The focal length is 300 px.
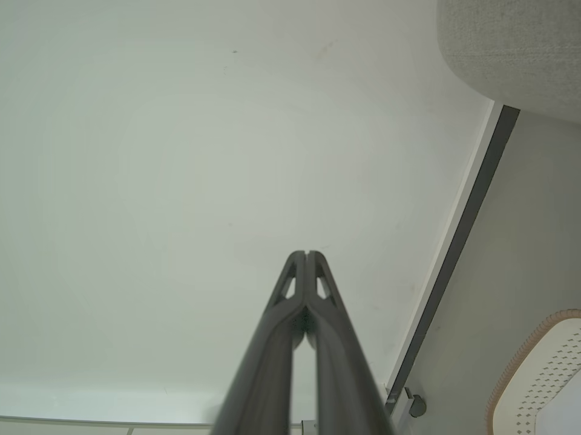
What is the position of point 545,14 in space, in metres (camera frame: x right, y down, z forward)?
(0.169, -0.136, 0.185)

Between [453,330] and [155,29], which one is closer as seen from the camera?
[155,29]

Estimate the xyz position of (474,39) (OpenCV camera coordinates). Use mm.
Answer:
(171, -167, 270)

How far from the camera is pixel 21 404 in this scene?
1028mm

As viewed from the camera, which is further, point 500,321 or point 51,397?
point 51,397

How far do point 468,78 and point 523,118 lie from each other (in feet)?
1.291

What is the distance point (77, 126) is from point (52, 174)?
13.2 cm

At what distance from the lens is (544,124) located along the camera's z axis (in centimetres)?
53.5

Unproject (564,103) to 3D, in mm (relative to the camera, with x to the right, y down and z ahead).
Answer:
(218, -92, 219)

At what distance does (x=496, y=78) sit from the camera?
273mm

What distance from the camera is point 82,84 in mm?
585

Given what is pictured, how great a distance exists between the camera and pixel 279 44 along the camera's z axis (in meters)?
0.554

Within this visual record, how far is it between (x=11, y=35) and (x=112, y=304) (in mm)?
632

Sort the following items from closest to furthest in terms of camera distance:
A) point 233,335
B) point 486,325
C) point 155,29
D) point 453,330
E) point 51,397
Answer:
1. point 155,29
2. point 486,325
3. point 453,330
4. point 233,335
5. point 51,397

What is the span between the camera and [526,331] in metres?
0.522

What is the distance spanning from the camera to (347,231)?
2.355ft

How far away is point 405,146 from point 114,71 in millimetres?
588

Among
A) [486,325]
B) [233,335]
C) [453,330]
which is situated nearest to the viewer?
[486,325]

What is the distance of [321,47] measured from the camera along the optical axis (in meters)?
0.554

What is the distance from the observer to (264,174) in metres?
0.658

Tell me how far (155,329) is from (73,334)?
252mm

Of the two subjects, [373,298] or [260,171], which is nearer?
[260,171]

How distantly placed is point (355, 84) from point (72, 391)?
1304mm
